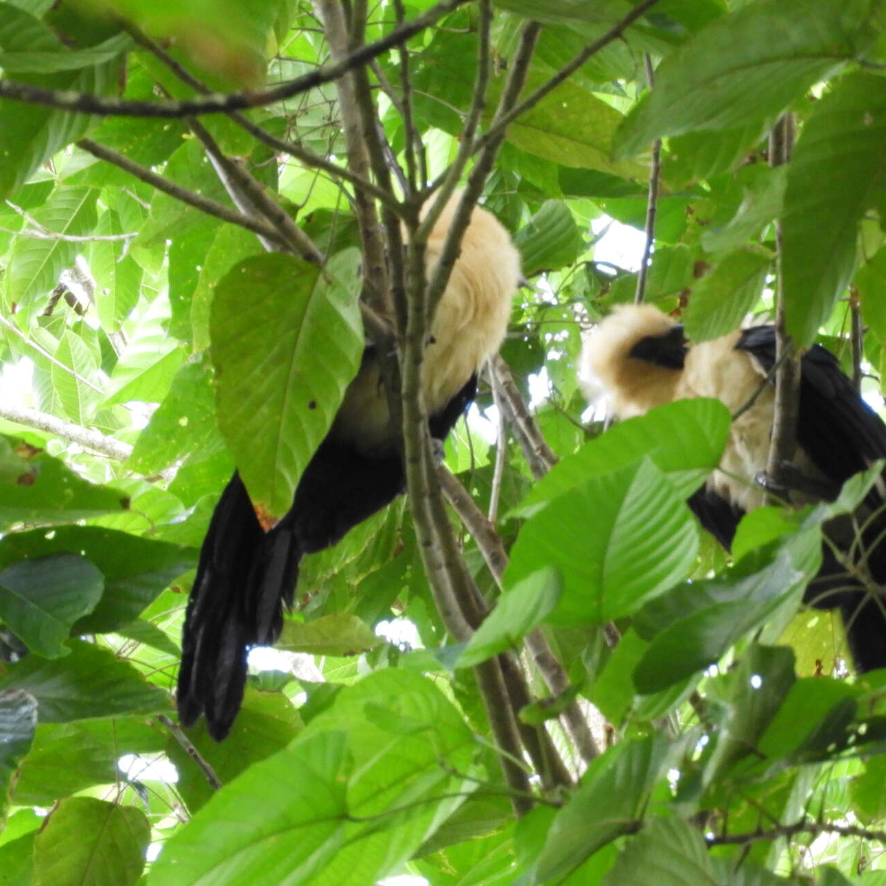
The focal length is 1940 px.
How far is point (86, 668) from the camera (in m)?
1.017
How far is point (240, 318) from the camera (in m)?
0.972
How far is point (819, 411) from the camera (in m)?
1.462
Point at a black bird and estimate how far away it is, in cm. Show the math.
Position in the image: (337, 478)
Edge pixels: (177, 701), (510, 237)
Apparent size = sqrt((510 - 177)^2 + (701 - 237)^2) = 571 px
Real size ≈ 42.1 cm
Depth = focal length * real size / apparent size = 1940 * 42.1 / 571 = 143.0 cm
